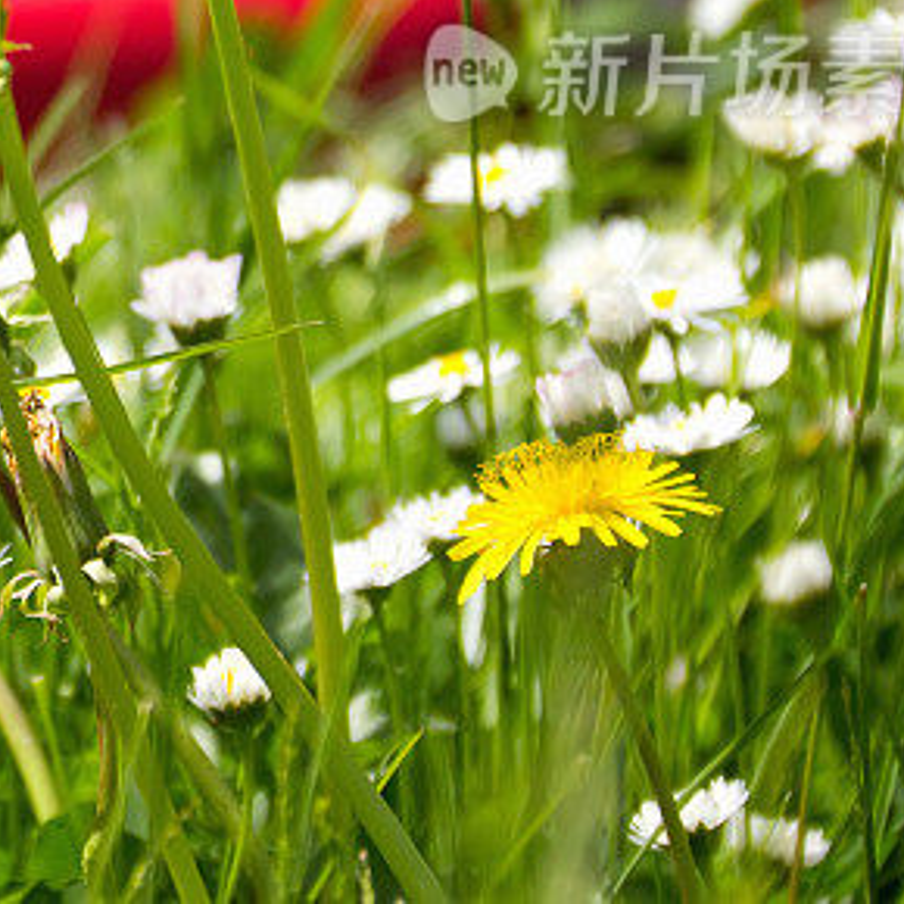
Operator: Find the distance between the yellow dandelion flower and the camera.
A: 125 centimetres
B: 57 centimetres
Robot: B: 57 centimetres
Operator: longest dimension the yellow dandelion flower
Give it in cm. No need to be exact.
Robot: 3 centimetres.
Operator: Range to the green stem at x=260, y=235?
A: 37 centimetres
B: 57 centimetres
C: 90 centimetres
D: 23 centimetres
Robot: B: 57 centimetres
